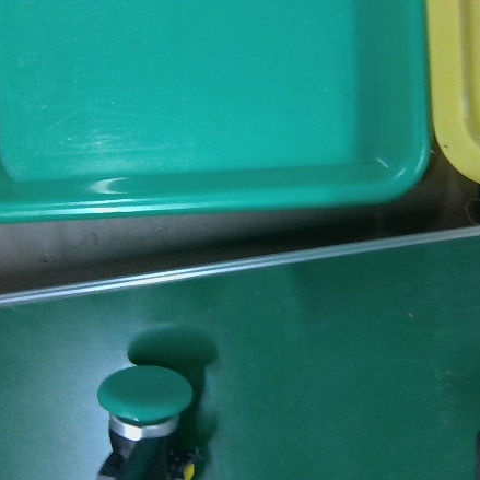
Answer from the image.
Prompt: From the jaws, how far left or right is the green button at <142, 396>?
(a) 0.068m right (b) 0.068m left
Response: (b)

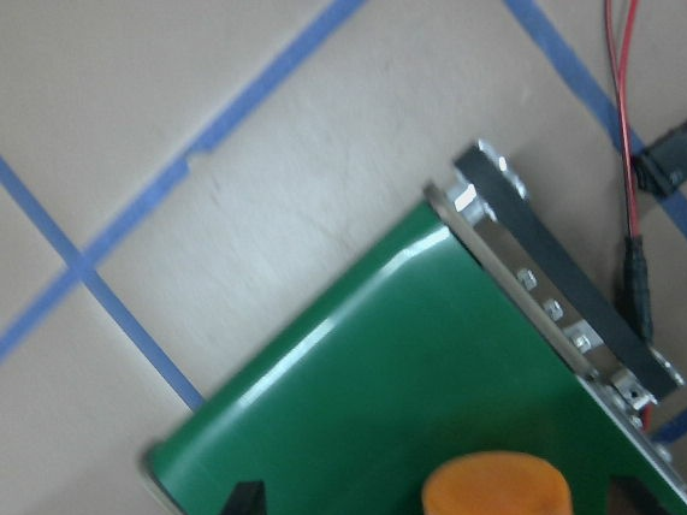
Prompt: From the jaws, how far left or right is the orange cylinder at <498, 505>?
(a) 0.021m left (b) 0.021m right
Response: (b)

